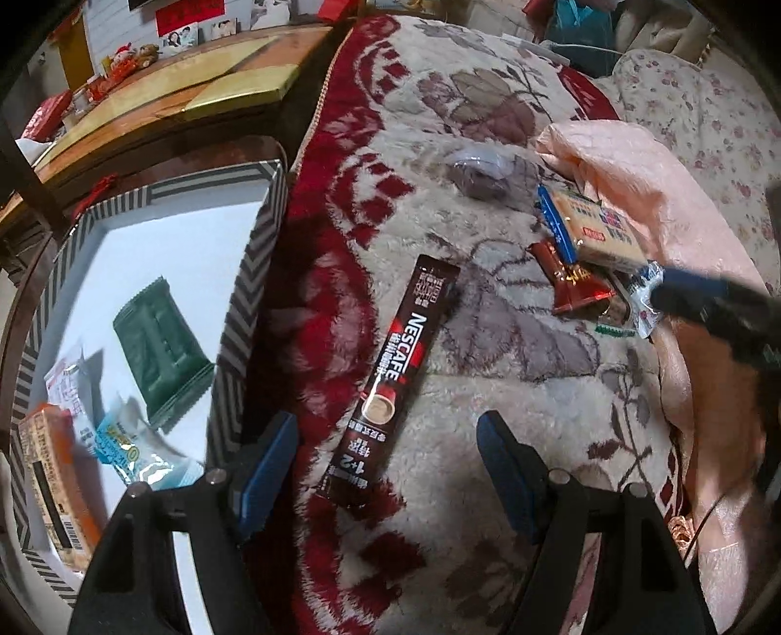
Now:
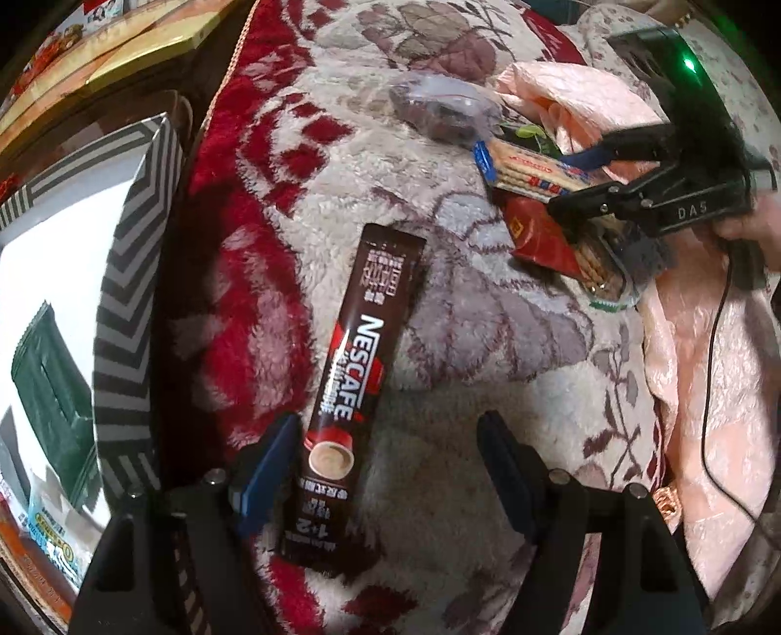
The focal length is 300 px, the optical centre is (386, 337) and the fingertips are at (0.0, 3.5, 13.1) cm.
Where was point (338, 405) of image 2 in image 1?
[389, 370]
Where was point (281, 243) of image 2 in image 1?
[359, 266]
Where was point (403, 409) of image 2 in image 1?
[434, 384]
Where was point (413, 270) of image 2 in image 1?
[450, 290]
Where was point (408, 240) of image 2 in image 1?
[448, 267]
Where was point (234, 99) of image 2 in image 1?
[320, 152]
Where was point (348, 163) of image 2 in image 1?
[410, 214]
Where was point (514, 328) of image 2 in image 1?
[524, 337]
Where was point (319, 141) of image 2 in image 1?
[389, 195]
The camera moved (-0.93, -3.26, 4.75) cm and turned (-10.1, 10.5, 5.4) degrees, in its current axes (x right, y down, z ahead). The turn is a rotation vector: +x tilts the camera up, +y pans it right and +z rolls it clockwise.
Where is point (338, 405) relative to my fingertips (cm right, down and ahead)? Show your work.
Match in image 1: (389, 370)
Lens distortion: small
With the camera's turn undone = (389, 370) rotated by (10.1, -10.5, -5.4) degrees = (334, 319)
Parallax in y = 319 - 405 = -86 px
Pixels from centre = 319 - 337 = -18 px
Depth = (focal length * move down - pixels from centre * move ahead) / parallax = (300 * (-3.26) - (-18) * 4.75) / (-86) = (-978 - (-85.5)) / (-86) = -892.5 / (-86) = 10.4 cm
Right of the camera = (x - centre x) * depth / focal length = (338 - 386) * 10.4 / 300 = -1.7 cm
Down from the camera = (y - centre y) * depth / focal length = (405 - 337) * 10.4 / 300 = 2.4 cm
Offset = (right, down, depth) - fingertips = (-1.7, 2.4, 10.4) - (0.0, 3.5, 13.1) = (-1.7, -1.1, -2.7) cm
Would the fingertips close on that exact spot? maybe
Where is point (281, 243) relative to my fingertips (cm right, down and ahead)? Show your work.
Match in image 1: (359, 266)
Lens distortion: too large to triangulate
Depth ~ 13.0 cm
Right of the camera ~ -5.0 cm
Down from the camera ~ -4.4 cm
Offset = (right, down, depth) - fingertips = (-5.0, -4.4, 13.0) - (0.0, 3.5, 13.1) = (-5.0, -7.9, -0.1) cm
Would the fingertips close on that exact spot? no
